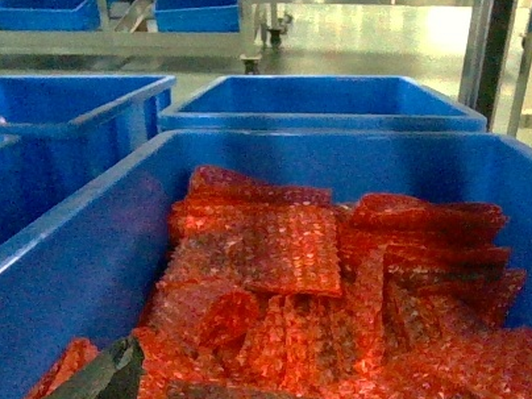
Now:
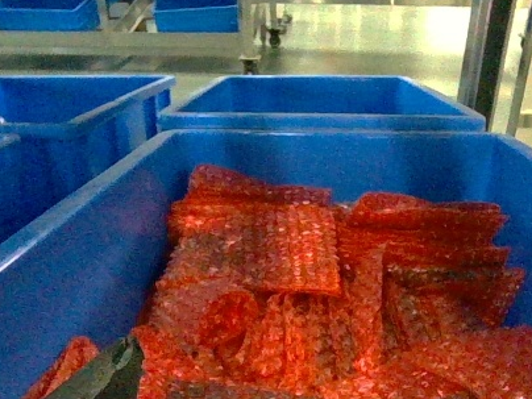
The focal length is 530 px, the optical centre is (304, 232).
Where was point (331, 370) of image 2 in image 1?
[331, 372]
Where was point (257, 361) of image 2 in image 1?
[258, 362]
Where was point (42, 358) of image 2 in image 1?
[42, 359]
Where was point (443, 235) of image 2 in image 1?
[444, 235]
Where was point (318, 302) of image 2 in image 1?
[318, 303]
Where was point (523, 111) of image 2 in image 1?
[524, 111]
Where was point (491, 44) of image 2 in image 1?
[492, 43]
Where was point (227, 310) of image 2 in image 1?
[227, 311]
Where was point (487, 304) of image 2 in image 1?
[489, 305]
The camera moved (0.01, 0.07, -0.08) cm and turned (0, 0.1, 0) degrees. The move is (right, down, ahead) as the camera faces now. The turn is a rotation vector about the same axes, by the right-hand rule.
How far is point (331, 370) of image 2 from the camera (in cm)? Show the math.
Same point in image 1: (331, 372)
Lens distortion: small
With the camera's turn undone = (331, 372) rotated by (0, -0.1, 0) degrees = (330, 372)
Shift in y = 372 - 370 = 2 px, too small to triangulate
Depth by eye: about 31.1 cm
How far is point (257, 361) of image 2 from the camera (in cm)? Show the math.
Same point in image 1: (258, 362)
Lens distortion: small
With the camera's turn undone = (258, 362) rotated by (0, -0.1, 0) degrees = (257, 362)
Shift in y = 362 - 361 = 1 px, too small to triangulate
Depth by eye: about 30.5 cm
